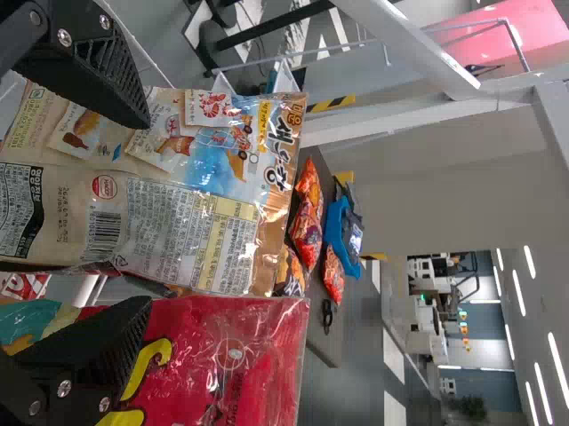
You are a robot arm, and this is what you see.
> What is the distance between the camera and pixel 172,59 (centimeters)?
185.2cm
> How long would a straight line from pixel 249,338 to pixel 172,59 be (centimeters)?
198.6cm
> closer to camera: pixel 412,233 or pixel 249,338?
pixel 249,338
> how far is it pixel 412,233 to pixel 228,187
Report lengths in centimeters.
196.0cm
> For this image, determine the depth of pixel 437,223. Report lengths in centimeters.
190.2cm
